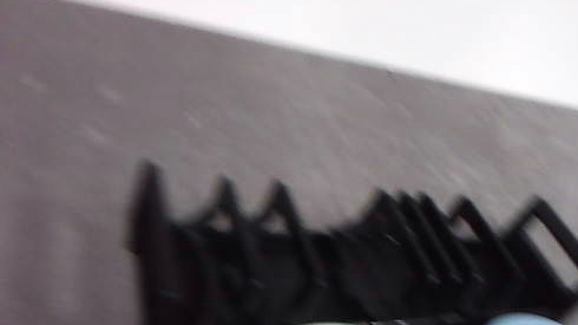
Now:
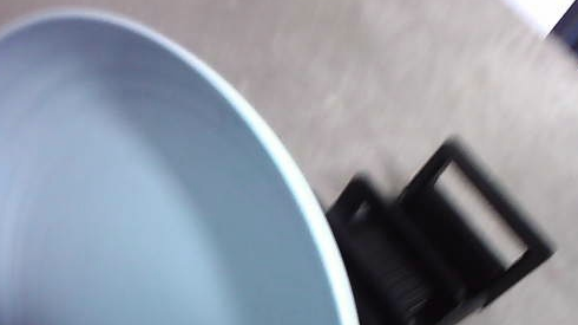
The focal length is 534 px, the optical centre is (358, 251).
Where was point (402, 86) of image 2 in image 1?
[519, 184]
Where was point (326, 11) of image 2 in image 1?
[468, 129]
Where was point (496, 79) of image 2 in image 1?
out of view
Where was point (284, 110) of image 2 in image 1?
[424, 178]
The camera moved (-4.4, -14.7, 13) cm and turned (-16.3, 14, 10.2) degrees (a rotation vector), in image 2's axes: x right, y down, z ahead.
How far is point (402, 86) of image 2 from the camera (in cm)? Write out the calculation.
Same point in image 1: (519, 184)
Lens distortion: small
Corrected for the turn = (519, 184) rotated by (16.3, -14, -10.2) degrees = (363, 8)
Disparity in y = 8 - 86 = -78 px
Pixels from centre = 8 - 251 = -243 px
Depth = (focal length * move down - pixels from centre * move ahead) / disparity = (534 * (-14.7) - (-243) * 13) / (-78) = (-7849.8 - (-3159)) / (-78) = -4690.8 / (-78) = 60.1 cm
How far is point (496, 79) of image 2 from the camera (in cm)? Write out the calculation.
Same point in image 1: out of view, so can't triangulate
Estimated depth ~ 70.4 cm
